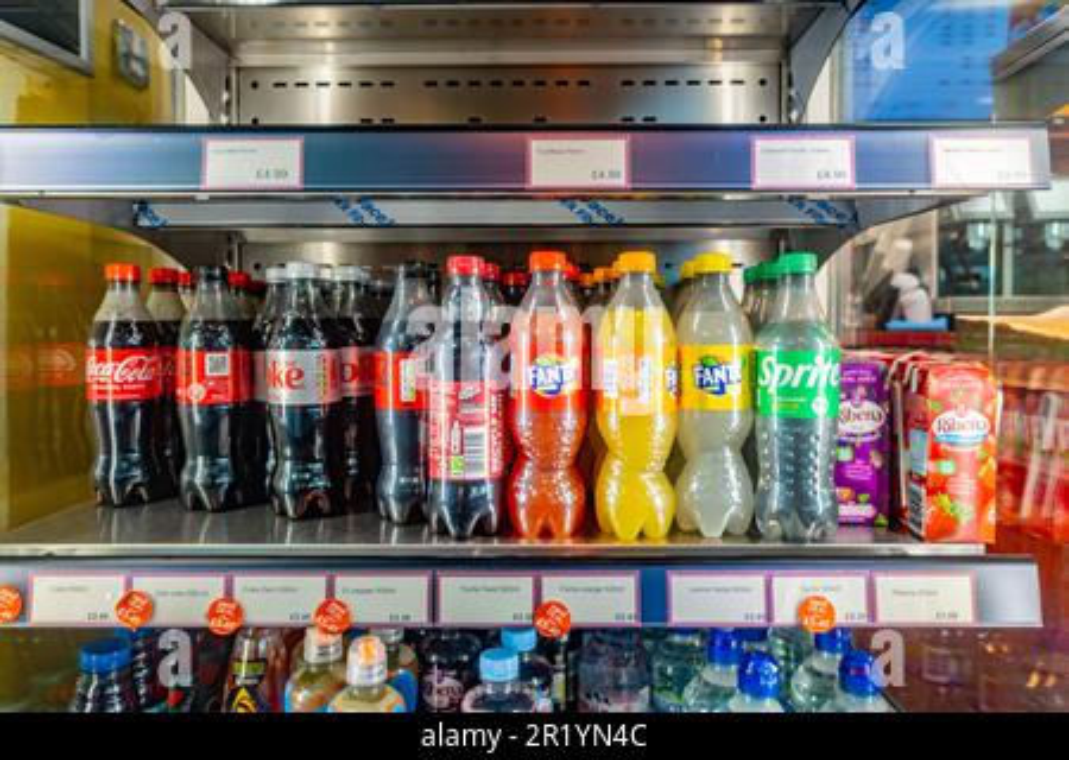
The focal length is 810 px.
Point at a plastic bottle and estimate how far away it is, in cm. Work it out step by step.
Location: (796, 412)
Endpoints: (796, 255), (796, 540)
Size in pixels = 540 − 255 = 285 px
True size ≈ 23.6 cm
Distance = focal length × true size ÷ size in pixels = 810 × 23.6 ÷ 285 = 67.1 cm
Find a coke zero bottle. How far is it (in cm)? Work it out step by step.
Location: (402, 400)
Endpoints: (400, 521), (409, 262)
Size in pixels = √((409 − 400)² + (521 − 262)²) = 259 px
True size ≈ 22.8 cm
Distance = focal length × true size ÷ size in pixels = 810 × 22.8 ÷ 259 = 71.3 cm
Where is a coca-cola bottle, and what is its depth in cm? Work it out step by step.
Location: (464, 409)
Endpoints: (464, 257), (466, 537)
Size in pixels = √((466 − 464)² + (537 − 257)²) = 280 px
True size ≈ 23.0 cm
Distance = focal length × true size ÷ size in pixels = 810 × 23.0 ÷ 280 = 66.5 cm
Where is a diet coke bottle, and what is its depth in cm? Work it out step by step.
Location: (305, 400)
Endpoints: (300, 264), (307, 516)
Size in pixels = √((307 − 300)² + (516 − 264)²) = 252 px
True size ≈ 22.4 cm
Distance = focal length × true size ÷ size in pixels = 810 × 22.4 ÷ 252 = 72.0 cm
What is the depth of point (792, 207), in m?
0.84
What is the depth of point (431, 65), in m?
0.88
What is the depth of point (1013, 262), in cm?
103.3
